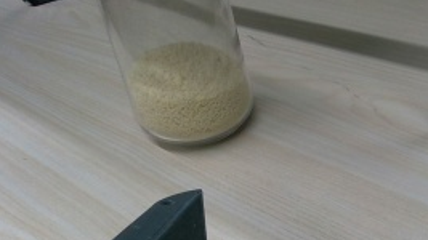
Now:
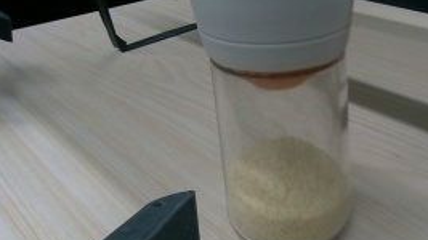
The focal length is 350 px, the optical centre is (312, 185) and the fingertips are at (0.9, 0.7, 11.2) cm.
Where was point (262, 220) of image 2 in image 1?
[159, 104]
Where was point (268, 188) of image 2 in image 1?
[165, 78]
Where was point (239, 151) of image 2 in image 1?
[138, 54]
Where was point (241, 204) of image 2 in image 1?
[139, 93]
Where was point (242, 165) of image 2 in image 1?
[141, 64]
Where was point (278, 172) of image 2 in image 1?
[174, 65]
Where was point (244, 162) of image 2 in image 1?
[143, 61]
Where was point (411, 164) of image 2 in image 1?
[318, 73]
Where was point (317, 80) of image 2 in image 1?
out of view
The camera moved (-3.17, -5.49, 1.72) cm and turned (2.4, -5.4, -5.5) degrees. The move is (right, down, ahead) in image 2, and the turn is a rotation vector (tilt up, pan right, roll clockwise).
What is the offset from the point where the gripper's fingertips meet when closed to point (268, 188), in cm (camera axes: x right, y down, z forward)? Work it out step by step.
Same point in image 1: (165, 78)
Lens distortion: small
Corrected for the turn = (165, 78) rotated by (-2.4, 5.4, 5.5) degrees = (214, 86)
Disparity in y = 86 - 188 = -102 px
Pixels from centre = 86 - 185 = -99 px
Depth = (focal length · move down - pixels from centre · move ahead) / disparity = (350 · (-5.49) - (-99) · 1.72) / (-102) = (-1921.5 - (-170.28)) / (-102) = -1751.22 / (-102) = 17.2 cm
Right of the camera = (x - centre x) · depth / focal length = (268 - 312) · 17.2 / 350 = -2.2 cm
Down from the camera = (y - centre y) · depth / focal length = (188 - 185) · 17.2 / 350 = 0.1 cm
From the fingertips = (right, down, depth) - fingertips = (-2.2, 0.1, 17.2) - (0.9, 0.7, 11.2) = (-3.1, -0.6, 6.0) cm
Is that point where the fingertips would close? no
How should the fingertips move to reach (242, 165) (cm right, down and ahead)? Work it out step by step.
Same point in image 1: (141, 64)
Lens distortion: small
Corrected for the turn = (141, 64) rotated by (-2.4, 5.4, 5.5) degrees = (193, 71)
Disparity in y = 71 - 165 = -94 px
Pixels from centre = 71 - 185 = -114 px
Depth = (focal length · move down - pixels from centre · move ahead) / disparity = (350 · (-5.49) - (-114) · 1.72) / (-94) = (-1921.5 - (-196.08)) / (-94) = -1725.42 / (-94) = 18.4 cm
Right of the camera = (x - centre x) · depth / focal length = (242 - 312) · 18.4 / 350 = -3.7 cm
Down from the camera = (y - centre y) · depth / focal length = (165 - 185) · 18.4 / 350 = -1.1 cm
From the fingertips = (right, down, depth) - fingertips = (-3.7, -1.1, 18.4) - (0.9, 0.7, 11.2) = (-4.6, -1.8, 7.2) cm
Is that point where the fingertips would close? no
